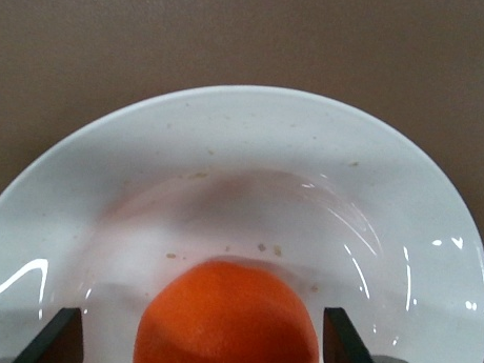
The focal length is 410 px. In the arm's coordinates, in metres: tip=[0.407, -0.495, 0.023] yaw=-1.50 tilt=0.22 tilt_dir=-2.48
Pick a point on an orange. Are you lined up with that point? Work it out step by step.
Orange: pixel (227, 339)
Going straight down, the gripper lands at: (204, 316)
Offset right in the image ≈ 0.007 m
Offset up in the image ≈ 0.006 m (measured in the arm's xy plane; from this camera angle, the point appears below the landing spot)
Image right, in the arm's axes = (cos(yaw), sin(yaw)) = (cos(-1.50), sin(-1.50)) = (0.071, -0.997)
Image up, in the arm's axes = (-sin(yaw), cos(yaw)) = (0.997, 0.071)
Move = offset right × image right + offset up × image up = 0.007 × (0.071, -0.997) + 0.006 × (0.997, 0.071) = (0.006, -0.007) m
Goal = tip + move = (0.407, -0.495) + (0.006, -0.007) = (0.413, -0.502) m
Length of the move = √(0.006² + (-0.007)²) = 0.009 m
Lined up (within 0.02 m)? 0.009 < 0.02, so yes
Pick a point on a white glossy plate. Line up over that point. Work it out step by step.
White glossy plate: pixel (287, 181)
Going straight down, the gripper lands at: (204, 316)
Offset right in the image ≈ 0.039 m
Offset up in the image ≈ 0.047 m
Image right, in the arm's axes = (cos(yaw), sin(yaw)) = (cos(-1.50), sin(-1.50)) = (0.071, -0.997)
Image up, in the arm's axes = (-sin(yaw), cos(yaw)) = (0.997, 0.071)
Move = offset right × image right + offset up × image up = 0.039 × (0.071, -0.997) + 0.047 × (0.997, 0.071) = (0.050, -0.036) m
Goal = tip + move = (0.407, -0.495) + (0.050, -0.036) = (0.457, -0.531) m
Length of the move = √(0.050² + (-0.036)²) = 0.062 m
Already lined up (within 0.02 m)? 0.062 ≥ 0.02, so no
